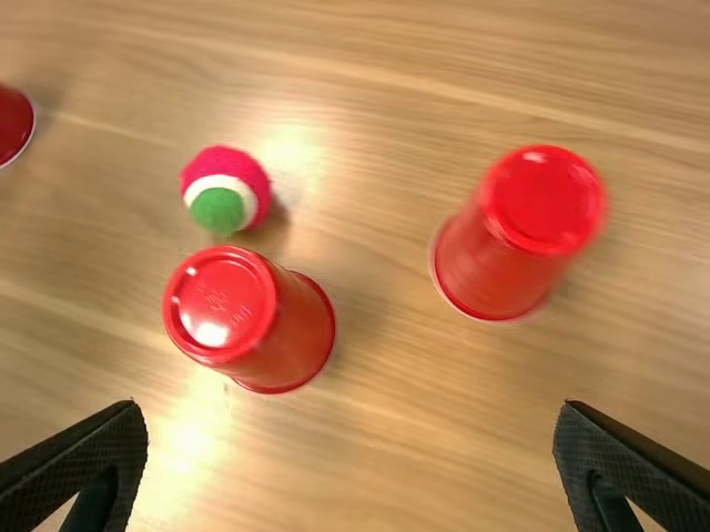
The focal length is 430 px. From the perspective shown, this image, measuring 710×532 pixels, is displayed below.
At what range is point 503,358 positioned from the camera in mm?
311

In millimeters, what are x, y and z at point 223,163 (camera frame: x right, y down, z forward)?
(-88, -74, 304)

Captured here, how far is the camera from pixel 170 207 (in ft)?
1.209

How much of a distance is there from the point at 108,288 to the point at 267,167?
0.546 ft

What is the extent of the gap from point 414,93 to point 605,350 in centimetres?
25.7

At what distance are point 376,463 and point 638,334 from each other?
20.9 centimetres

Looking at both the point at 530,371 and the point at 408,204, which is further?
the point at 408,204

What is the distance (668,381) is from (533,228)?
0.181m

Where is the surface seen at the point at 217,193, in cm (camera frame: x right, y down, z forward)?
(-9.0, -5.1, 29.7)

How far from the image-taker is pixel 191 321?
219 millimetres

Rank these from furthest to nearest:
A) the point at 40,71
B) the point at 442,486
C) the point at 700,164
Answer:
1. the point at 40,71
2. the point at 700,164
3. the point at 442,486

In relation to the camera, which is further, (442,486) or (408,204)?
(408,204)

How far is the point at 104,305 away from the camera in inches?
13.78

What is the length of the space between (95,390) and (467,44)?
0.427m

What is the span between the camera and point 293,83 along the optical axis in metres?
0.390

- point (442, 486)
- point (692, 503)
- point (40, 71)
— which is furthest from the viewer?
point (40, 71)

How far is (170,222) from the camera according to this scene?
0.365 metres

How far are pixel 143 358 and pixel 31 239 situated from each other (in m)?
0.156

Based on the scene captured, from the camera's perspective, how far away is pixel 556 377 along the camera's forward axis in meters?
0.304

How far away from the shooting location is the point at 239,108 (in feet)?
1.275

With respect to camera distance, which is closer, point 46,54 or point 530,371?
point 530,371

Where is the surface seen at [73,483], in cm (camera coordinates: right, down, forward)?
(-4.7, 3.7, 7.3)

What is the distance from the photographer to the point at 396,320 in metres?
0.325
